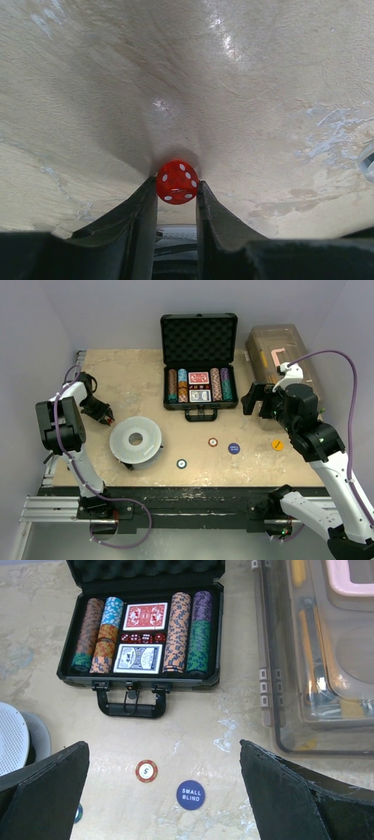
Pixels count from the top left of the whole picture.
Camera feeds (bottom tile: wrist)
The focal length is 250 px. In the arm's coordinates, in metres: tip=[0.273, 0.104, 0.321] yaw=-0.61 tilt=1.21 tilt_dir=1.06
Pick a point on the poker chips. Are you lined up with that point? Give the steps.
Poker chips: at (177, 615)
Where the gripper would land, going straight down: (209, 786)
Offset right in the picture: about -0.036 m
Offset up in the picture: about 0.314 m
Picture right, in the arm's axes = (cos(yaw), sin(yaw)) = (cos(-0.61), sin(-0.61)) = (0.820, -0.573)
Picture up, in the arm's axes = (-sin(yaw), cos(yaw)) = (0.573, 0.820)
Move = offset right * picture right + offset up * picture up = -0.036 * (0.820, -0.573) + 0.314 * (0.573, 0.820) = (0.150, 0.278) m
New position = tip + move = (0.273, 0.104) + (0.150, 0.278) = (0.423, 0.382) m
Distance to move = sqrt(0.150^2 + 0.278^2) = 0.316 m
Lined up (within 0.02 m)? 0.316 >= 0.02, so no
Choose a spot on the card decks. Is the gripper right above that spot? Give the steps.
Card decks: at (145, 615)
Where the gripper would land, going straight down: (209, 786)
Offset right in the picture: about -0.107 m
Offset up in the picture: about 0.344 m
Picture right, in the arm's axes = (cos(yaw), sin(yaw)) = (cos(-0.61), sin(-0.61)) = (0.820, -0.573)
Picture up, in the arm's axes = (-sin(yaw), cos(yaw)) = (0.573, 0.820)
Move = offset right * picture right + offset up * picture up = -0.107 * (0.820, -0.573) + 0.344 * (0.573, 0.820) = (0.109, 0.343) m
New position = tip + move = (0.273, 0.104) + (0.109, 0.343) = (0.382, 0.447) m
Distance to move = sqrt(0.109^2 + 0.343^2) = 0.360 m
Lined up (within 0.02 m)? 0.360 >= 0.02, so no
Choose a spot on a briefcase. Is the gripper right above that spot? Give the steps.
Briefcase: at (139, 682)
Where the gripper would land, going straight down: (209, 786)
Offset right in the picture: about -0.111 m
Offset up in the picture: about 0.182 m
Picture right, in the arm's axes = (cos(yaw), sin(yaw)) = (cos(-0.61), sin(-0.61)) = (0.820, -0.573)
Picture up, in the arm's axes = (-sin(yaw), cos(yaw)) = (0.573, 0.820)
Move = offset right * picture right + offset up * picture up = -0.111 * (0.820, -0.573) + 0.182 * (0.573, 0.820) = (0.013, 0.213) m
New position = tip + move = (0.273, 0.104) + (0.013, 0.213) = (0.286, 0.317) m
Distance to move = sqrt(0.013^2 + 0.213^2) = 0.213 m
Lined up (within 0.02 m)? 0.213 >= 0.02, so no
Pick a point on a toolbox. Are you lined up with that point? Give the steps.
Toolbox: at (323, 665)
Where the gripper would land, going straight down: (209, 786)
Offset right in the picture: about 0.135 m
Offset up in the picture: about 0.095 m
Picture right, in the arm's axes = (cos(yaw), sin(yaw)) = (cos(-0.61), sin(-0.61)) = (0.820, -0.573)
Picture up, in the arm's axes = (-sin(yaw), cos(yaw)) = (0.573, 0.820)
Move = offset right * picture right + offset up * picture up = 0.135 * (0.820, -0.573) + 0.095 * (0.573, 0.820) = (0.165, 0.001) m
New position = tip + move = (0.273, 0.104) + (0.165, 0.001) = (0.438, 0.105) m
Distance to move = sqrt(0.165^2 + 0.001^2) = 0.165 m
Lined up (within 0.02 m)? 0.165 >= 0.02, so no
